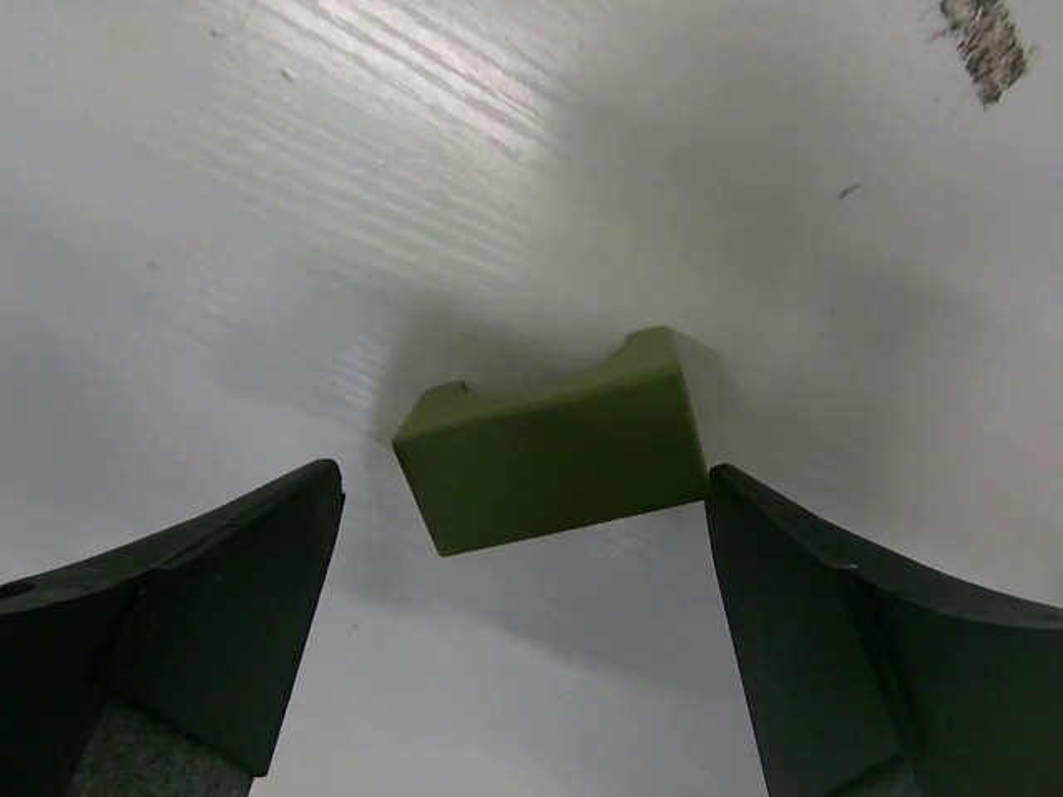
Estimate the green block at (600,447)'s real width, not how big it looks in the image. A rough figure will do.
3 cm.
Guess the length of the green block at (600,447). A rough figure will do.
6 cm.
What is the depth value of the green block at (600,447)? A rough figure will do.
13 cm.
